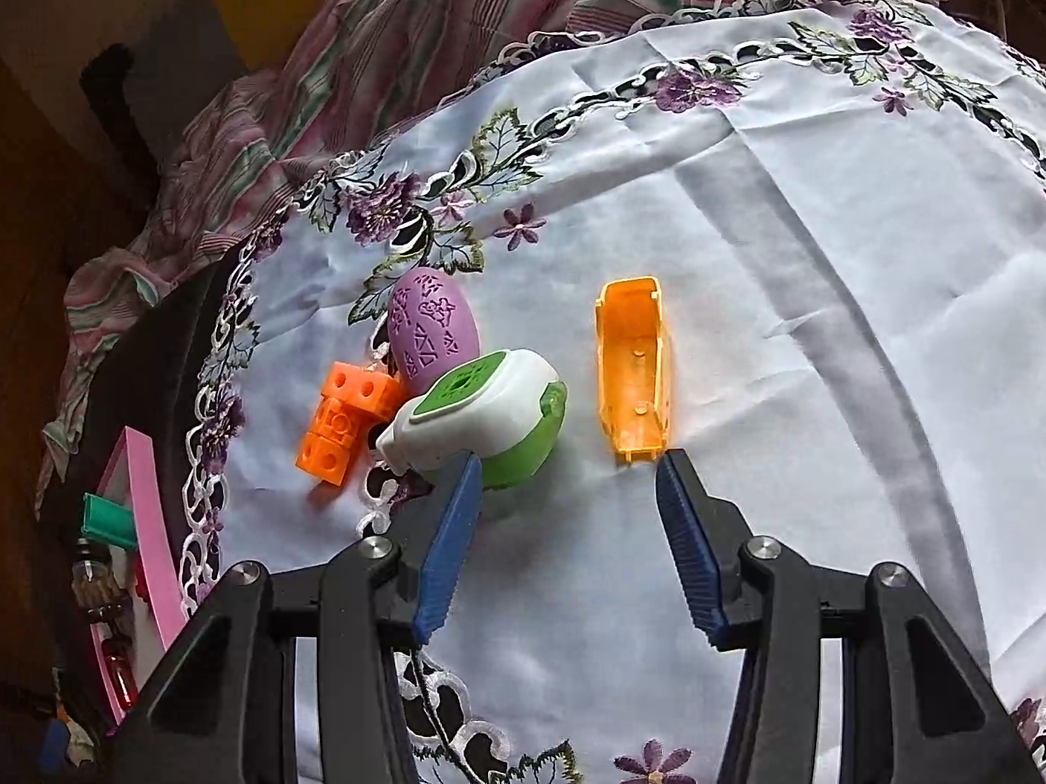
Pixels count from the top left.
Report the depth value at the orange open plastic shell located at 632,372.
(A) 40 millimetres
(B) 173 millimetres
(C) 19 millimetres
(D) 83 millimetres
(B)
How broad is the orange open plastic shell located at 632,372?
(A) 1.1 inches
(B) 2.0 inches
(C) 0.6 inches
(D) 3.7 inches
(A)
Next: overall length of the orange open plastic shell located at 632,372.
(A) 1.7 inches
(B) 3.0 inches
(B)
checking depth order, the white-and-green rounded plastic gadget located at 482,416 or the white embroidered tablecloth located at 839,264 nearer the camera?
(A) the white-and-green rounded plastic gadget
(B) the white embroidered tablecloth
(A)
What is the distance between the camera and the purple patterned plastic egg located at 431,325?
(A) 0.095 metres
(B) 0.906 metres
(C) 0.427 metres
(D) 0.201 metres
(D)
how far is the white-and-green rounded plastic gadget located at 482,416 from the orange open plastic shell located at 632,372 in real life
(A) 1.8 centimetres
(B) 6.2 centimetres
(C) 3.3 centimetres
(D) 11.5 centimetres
(B)
